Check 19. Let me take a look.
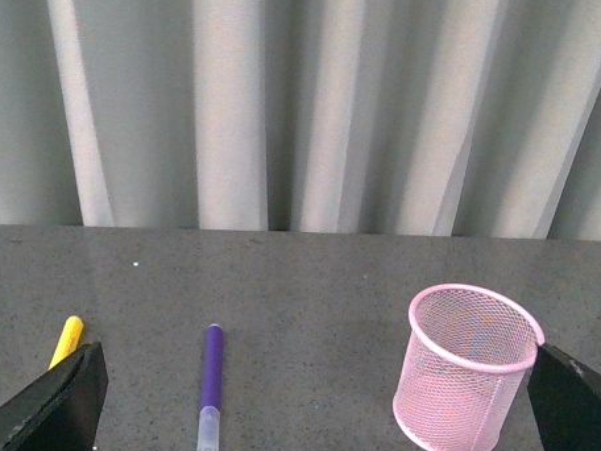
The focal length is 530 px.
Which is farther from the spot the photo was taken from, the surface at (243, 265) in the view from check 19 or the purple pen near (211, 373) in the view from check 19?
the surface at (243, 265) in the view from check 19
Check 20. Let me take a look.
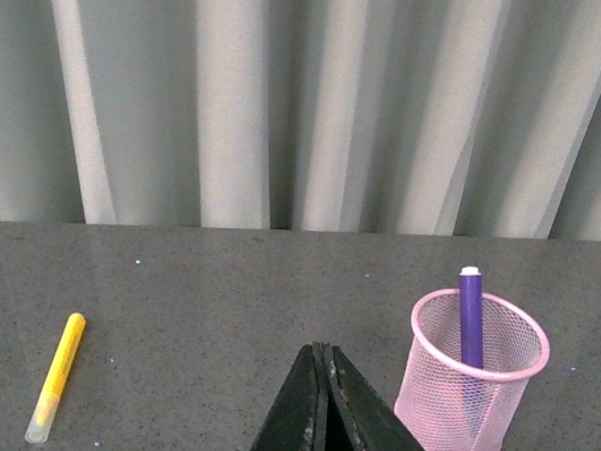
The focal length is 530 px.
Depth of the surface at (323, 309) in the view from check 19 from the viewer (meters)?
approx. 0.526 metres
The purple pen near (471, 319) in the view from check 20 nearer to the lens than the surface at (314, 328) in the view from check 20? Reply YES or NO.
YES
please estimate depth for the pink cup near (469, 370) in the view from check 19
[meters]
approx. 0.323 metres
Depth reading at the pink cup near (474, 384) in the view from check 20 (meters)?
approx. 0.331 metres
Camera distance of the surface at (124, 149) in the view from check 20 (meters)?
approx. 0.594 metres
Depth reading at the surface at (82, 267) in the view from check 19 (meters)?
approx. 0.558 metres
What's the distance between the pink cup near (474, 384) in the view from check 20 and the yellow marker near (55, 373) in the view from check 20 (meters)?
approx. 0.311 metres
